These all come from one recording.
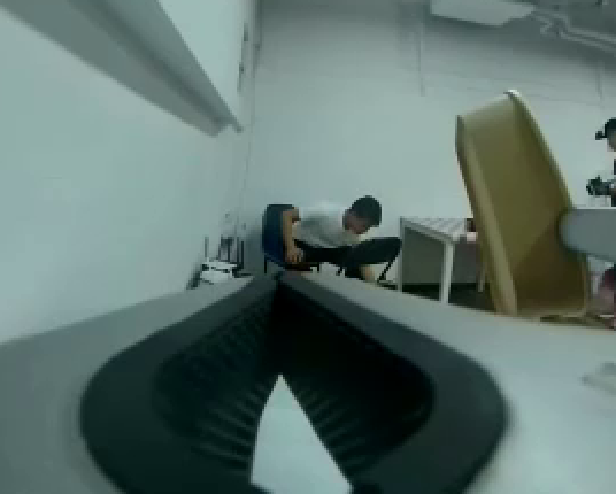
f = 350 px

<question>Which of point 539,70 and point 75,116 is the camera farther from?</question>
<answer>Point 539,70.</answer>
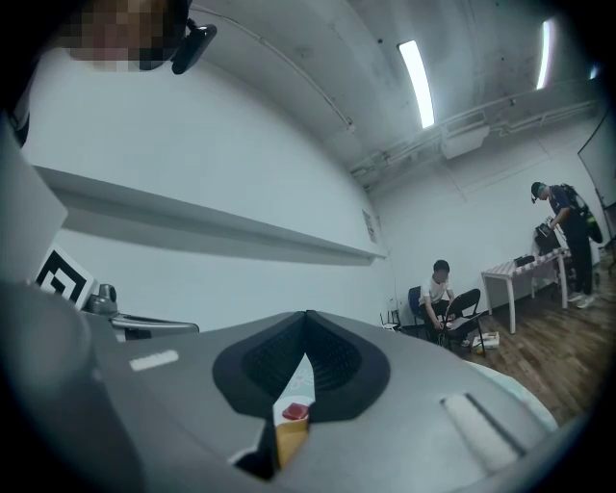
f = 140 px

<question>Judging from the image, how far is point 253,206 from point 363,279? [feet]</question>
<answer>5.4 feet.</answer>
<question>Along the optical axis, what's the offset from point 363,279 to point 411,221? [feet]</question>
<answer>1.7 feet.</answer>
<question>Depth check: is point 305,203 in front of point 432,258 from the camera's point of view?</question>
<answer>Yes.</answer>
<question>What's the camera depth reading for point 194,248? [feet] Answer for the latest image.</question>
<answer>1.9 feet.</answer>
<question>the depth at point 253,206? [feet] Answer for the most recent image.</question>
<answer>2.3 feet.</answer>
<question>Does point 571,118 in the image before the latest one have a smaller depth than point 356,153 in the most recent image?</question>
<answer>No.</answer>
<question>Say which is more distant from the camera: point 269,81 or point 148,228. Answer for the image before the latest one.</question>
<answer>Point 269,81.</answer>
